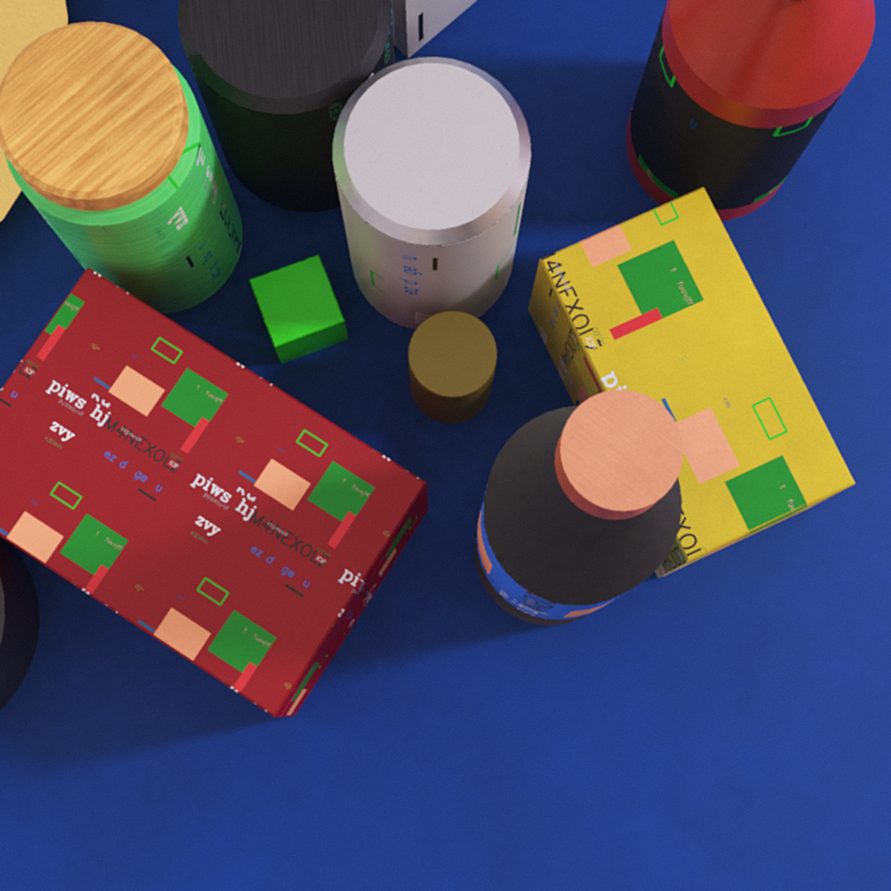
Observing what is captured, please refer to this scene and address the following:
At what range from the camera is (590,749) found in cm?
57.5

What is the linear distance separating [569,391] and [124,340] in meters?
0.179

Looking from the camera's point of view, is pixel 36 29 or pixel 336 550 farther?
pixel 36 29

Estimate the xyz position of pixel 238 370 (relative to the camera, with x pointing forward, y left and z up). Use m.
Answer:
(0.523, 0.073, 0.027)

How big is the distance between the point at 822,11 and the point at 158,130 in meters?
0.216

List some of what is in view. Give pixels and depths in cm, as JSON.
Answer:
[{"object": "cube", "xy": [299, 308], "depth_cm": 57.5}, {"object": "can", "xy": [283, 85], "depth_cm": 50.5}]

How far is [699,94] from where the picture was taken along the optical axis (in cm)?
50.9

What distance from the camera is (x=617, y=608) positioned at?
1.919 ft

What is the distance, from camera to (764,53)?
19.02 inches

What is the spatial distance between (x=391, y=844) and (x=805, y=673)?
17.4 centimetres

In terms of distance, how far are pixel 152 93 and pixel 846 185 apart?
11.66 inches

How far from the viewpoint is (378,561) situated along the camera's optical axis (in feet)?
1.708

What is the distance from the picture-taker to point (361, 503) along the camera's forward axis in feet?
1.688

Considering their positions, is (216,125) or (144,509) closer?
(144,509)

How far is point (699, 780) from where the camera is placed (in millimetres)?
573

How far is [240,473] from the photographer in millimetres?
516

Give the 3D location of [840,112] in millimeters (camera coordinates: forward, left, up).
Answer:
(622, -166, 140)

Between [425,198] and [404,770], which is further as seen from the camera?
[404,770]
